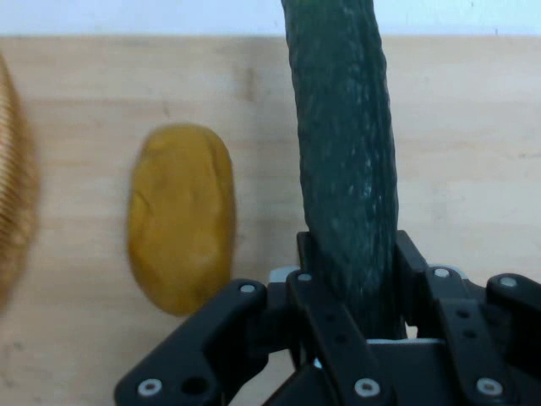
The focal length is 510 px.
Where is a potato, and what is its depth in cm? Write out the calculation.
Pixel: (179, 216)
Edge pixels: (176, 315), (186, 124)
Apparent size = sqrt((186 - 176)**2 + (315 - 124)**2) = 191 px
True size ~ 9.2 cm
Depth = focal length * true size / apparent size = 510 * 9.2 / 191 = 24.6 cm
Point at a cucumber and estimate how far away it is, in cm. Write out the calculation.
Pixel: (342, 169)
Edge pixels: (300, 172), (395, 162)
Apparent size = sqrt((395 - 300)**2 + (172 - 162)**2) = 96 px
True size ~ 3.2 cm
Depth = focal length * true size / apparent size = 510 * 3.2 / 96 = 17.0 cm
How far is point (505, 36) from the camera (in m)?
0.31
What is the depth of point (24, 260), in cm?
28.0
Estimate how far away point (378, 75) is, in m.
0.17
